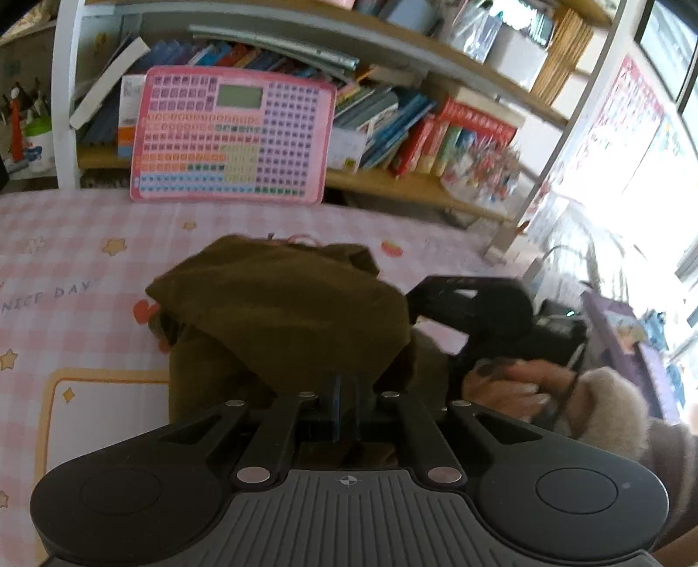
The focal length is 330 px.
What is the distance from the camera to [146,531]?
38 millimetres

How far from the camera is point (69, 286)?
0.873 feet

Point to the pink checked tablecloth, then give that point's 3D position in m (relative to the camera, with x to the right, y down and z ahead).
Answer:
(87,271), at (-0.306, -0.036, 0.289)

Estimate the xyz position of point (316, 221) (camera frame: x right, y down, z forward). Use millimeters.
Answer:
(-51, -125, 491)

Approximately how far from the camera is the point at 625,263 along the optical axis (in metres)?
1.10

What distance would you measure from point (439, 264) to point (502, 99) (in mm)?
400

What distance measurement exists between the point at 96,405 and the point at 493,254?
2.078 feet

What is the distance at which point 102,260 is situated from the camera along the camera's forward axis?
0.31m

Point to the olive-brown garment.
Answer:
(279,314)

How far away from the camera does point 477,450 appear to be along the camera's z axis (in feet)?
0.23

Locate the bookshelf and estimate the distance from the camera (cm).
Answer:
(391, 183), 60.0 cm

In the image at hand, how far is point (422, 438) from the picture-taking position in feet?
0.24

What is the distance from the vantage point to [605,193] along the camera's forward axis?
1.00m

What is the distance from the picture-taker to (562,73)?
1.483 feet

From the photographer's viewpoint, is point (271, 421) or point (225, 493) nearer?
point (225, 493)

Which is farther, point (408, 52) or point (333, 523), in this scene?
point (408, 52)

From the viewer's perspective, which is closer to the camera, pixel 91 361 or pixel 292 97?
pixel 91 361

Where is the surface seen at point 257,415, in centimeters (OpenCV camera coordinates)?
(-2.8, 3.4, 9.1)

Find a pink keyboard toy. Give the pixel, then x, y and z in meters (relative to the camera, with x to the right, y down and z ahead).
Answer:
(233,135), at (-0.174, -0.249, 0.421)

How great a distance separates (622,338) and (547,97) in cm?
50.9

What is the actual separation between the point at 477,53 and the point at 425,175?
1.075 ft
